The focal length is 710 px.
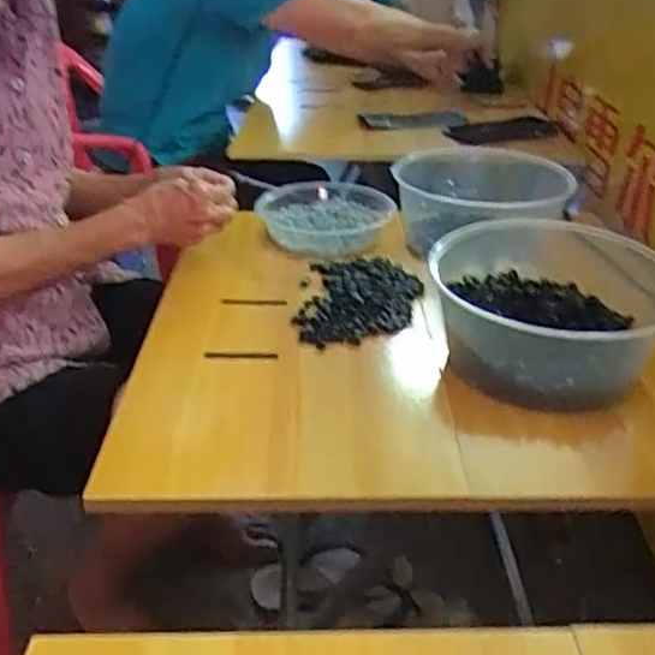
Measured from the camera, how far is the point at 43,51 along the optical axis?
2.768 ft

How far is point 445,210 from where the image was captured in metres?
1.052

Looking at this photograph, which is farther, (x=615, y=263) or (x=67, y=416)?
(x=615, y=263)

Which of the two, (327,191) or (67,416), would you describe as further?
(327,191)

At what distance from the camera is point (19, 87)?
788 millimetres

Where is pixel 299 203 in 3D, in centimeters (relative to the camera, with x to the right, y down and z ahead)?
(-4.1, -18.2, 104.7)

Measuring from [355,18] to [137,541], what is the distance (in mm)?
1048

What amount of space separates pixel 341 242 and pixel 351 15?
661mm

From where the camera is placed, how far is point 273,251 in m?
0.966

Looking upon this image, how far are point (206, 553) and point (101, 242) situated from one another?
0.590 m

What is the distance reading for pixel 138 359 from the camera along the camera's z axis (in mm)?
769

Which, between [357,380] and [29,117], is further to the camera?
[29,117]

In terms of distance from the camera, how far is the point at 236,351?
2.435 feet

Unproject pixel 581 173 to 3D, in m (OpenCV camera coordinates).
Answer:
(0.473, -0.287, 1.323)

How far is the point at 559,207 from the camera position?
2.945 feet

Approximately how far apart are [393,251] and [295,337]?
0.899ft

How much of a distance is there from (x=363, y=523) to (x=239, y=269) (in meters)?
0.460

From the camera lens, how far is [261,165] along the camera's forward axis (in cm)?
122.4

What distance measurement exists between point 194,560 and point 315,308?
0.580 metres

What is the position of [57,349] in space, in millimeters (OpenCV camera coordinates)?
(-319, 25, 843)

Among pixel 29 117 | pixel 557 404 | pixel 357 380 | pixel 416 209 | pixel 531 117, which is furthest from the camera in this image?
pixel 531 117

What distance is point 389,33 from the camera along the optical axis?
148.6cm

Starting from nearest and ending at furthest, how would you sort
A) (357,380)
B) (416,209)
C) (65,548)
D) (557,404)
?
(557,404) < (357,380) < (416,209) < (65,548)
